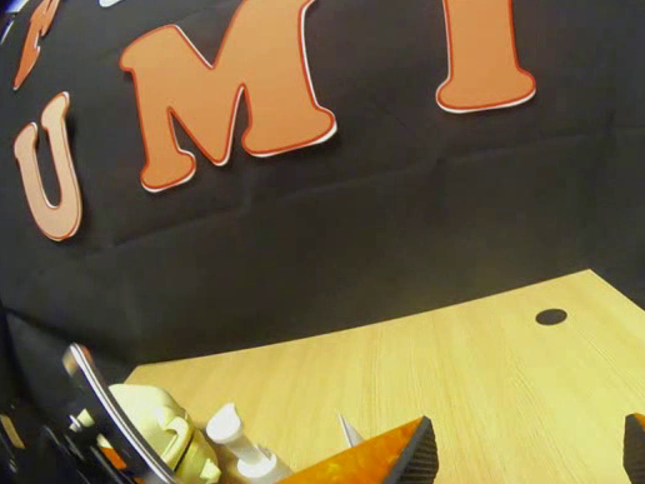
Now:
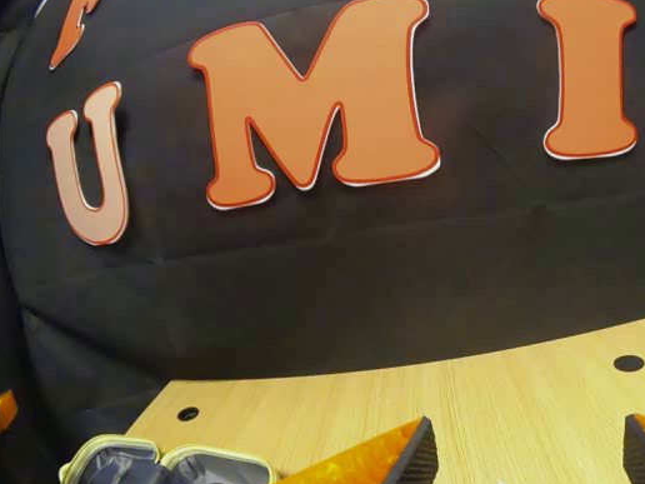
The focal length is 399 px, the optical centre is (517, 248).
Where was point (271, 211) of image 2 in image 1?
[196, 189]
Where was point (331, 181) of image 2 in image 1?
[243, 155]
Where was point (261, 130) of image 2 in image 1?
[181, 117]
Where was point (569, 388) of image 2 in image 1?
[489, 345]
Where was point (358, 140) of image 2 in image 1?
[261, 115]
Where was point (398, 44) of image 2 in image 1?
[291, 25]
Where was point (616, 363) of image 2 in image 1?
[539, 317]
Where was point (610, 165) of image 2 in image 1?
[510, 116]
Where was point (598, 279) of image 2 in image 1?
[513, 232]
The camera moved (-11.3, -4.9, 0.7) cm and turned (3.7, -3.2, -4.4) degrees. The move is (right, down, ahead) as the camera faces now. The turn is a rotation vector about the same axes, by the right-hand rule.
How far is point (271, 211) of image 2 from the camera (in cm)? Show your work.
Same point in image 1: (196, 189)
Lens distortion: too large to triangulate
Depth ≈ 50.8 cm
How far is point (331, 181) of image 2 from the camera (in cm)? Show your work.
Same point in image 1: (243, 155)
Lens distortion: too large to triangulate
Depth ≈ 52.0 cm
